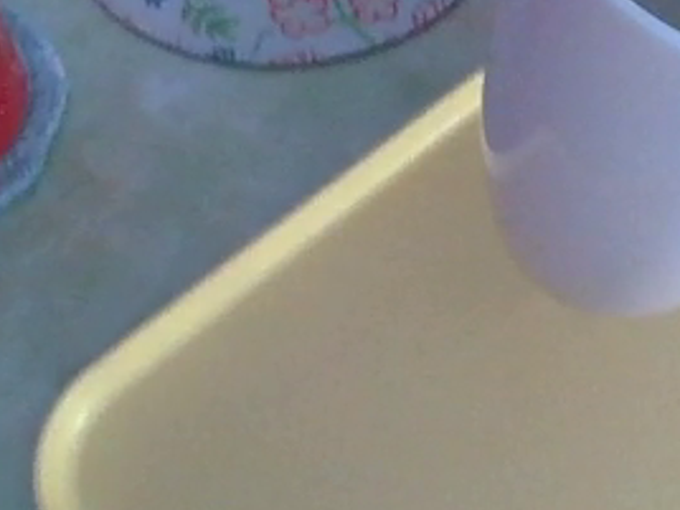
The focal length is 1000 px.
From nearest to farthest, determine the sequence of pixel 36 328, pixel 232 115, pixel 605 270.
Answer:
pixel 605 270
pixel 36 328
pixel 232 115

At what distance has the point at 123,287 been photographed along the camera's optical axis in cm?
33.5

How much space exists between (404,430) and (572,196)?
131 mm

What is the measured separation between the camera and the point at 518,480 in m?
0.29

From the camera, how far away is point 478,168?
0.34m

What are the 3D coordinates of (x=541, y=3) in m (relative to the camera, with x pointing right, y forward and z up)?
(0.034, 0.163, 0.042)

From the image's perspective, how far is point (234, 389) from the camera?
0.31 m

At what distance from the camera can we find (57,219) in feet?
1.14

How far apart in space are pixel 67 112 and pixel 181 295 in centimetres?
8.9

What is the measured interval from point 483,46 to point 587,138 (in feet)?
0.66

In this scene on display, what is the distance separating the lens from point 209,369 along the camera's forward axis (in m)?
0.31

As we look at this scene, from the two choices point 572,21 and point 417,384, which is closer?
point 572,21

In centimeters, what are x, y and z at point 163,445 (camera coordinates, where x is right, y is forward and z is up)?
(-5.0, 30.6, -5.4)

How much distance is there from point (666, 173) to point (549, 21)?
1.30 inches

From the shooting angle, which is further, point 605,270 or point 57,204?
point 57,204

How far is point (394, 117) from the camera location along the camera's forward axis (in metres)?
0.35

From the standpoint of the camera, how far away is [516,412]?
0.30m

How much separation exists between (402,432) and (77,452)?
0.309 ft

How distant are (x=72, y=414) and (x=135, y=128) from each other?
10.8 cm

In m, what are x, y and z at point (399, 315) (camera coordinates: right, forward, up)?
(0.019, 0.316, -0.018)

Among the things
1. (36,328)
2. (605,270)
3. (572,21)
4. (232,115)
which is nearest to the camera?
(572,21)

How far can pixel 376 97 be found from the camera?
35.9cm
